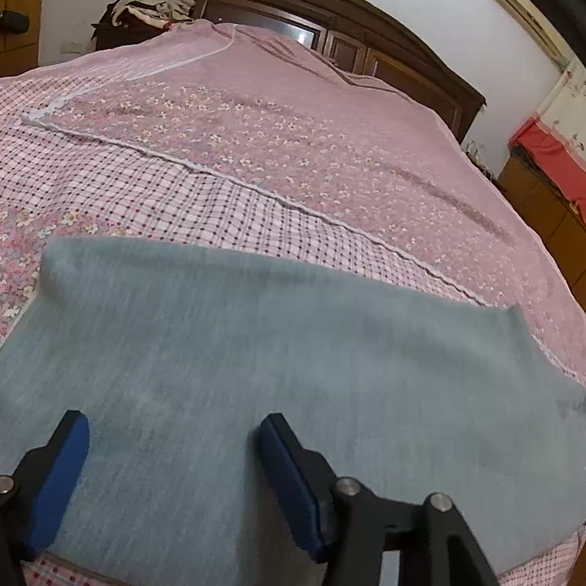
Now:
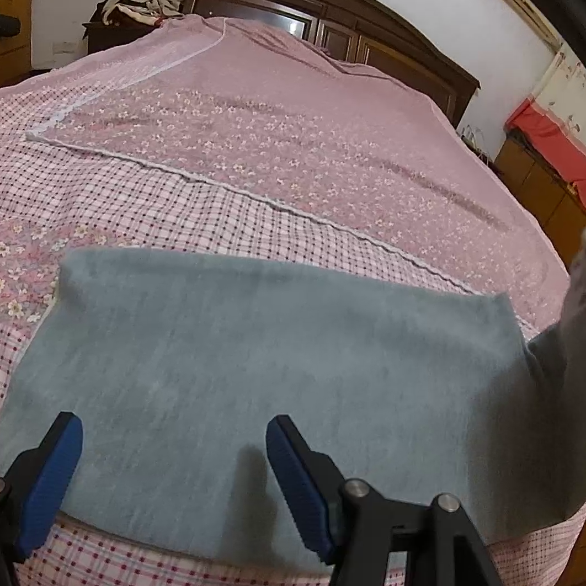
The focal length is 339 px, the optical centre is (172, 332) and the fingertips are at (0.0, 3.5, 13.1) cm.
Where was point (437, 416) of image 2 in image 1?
[456, 434]
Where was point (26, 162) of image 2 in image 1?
[19, 146]
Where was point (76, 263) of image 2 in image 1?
[60, 252]
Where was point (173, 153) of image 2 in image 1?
[176, 144]
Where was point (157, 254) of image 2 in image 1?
[153, 245]
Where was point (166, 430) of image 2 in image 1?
[153, 451]
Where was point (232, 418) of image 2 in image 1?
[232, 440]
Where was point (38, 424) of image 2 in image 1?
[9, 437]
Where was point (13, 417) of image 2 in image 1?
out of view
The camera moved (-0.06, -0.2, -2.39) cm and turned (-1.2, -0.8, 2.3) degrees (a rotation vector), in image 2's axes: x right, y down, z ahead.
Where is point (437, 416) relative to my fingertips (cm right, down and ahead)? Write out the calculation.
Match in image 1: (456, 434)
Lens distortion: too large to triangulate
Depth by eye ≈ 15.2 cm
Right of the camera ≈ 15.8 cm
Down from the camera ≈ 5.0 cm
Offset = (right, down, depth) - fingertips = (15.8, 5.0, 15.2) - (0.0, 3.5, 13.1) = (15.8, 1.5, 2.1) cm
Is that point where the fingertips would close? no
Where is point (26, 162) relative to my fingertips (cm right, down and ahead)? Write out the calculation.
Match in image 1: (19, 146)
Lens distortion: too large to triangulate
Depth by eye ≈ 23.3 cm
Right of the camera ≈ -11.9 cm
Down from the camera ≈ -13.9 cm
Offset = (right, down, depth) - fingertips = (-11.9, -13.9, 23.3) - (0.0, 3.5, 13.1) = (-11.9, -17.4, 10.2) cm
Is that point where the fingertips would close? no
